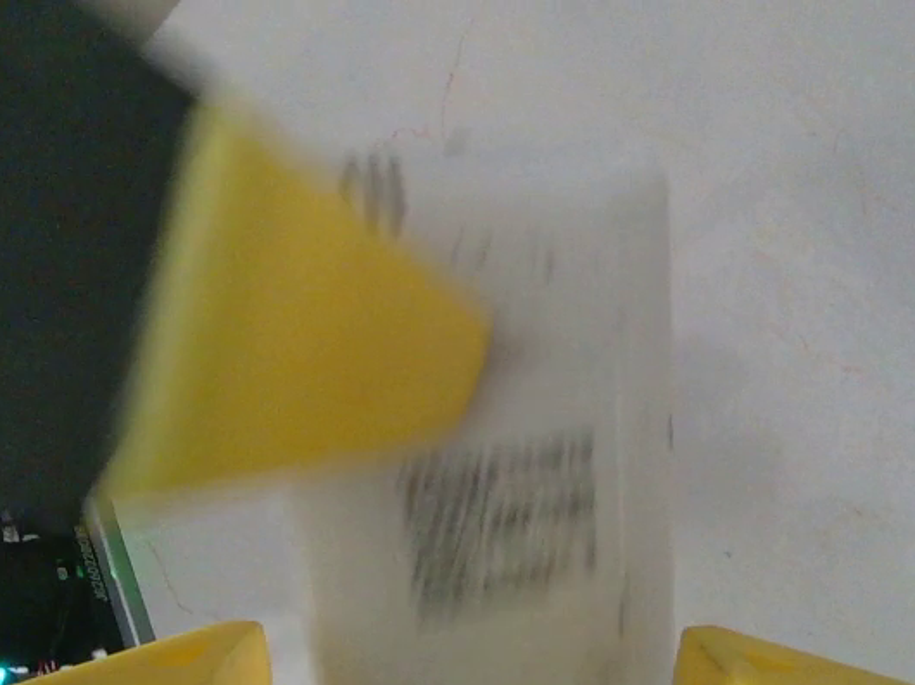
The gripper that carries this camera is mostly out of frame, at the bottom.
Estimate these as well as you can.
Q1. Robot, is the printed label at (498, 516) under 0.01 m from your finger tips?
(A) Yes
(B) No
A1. (B)

